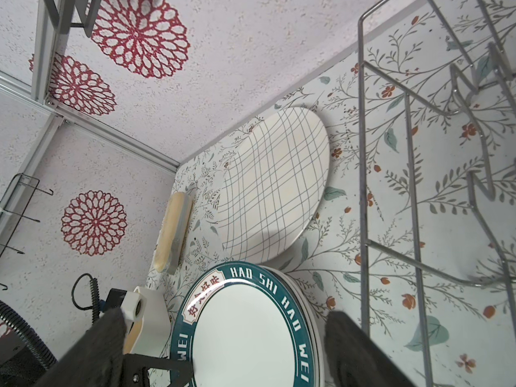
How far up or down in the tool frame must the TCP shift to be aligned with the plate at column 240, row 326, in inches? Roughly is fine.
down by 9 inches
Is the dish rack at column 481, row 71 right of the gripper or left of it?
right
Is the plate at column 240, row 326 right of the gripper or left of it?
right
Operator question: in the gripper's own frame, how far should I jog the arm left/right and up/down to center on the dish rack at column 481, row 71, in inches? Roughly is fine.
right by 10 inches, up by 2 inches
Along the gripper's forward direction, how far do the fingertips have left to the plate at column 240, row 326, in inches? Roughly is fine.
7 inches
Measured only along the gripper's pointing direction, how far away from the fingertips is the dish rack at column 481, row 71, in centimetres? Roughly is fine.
23 centimetres
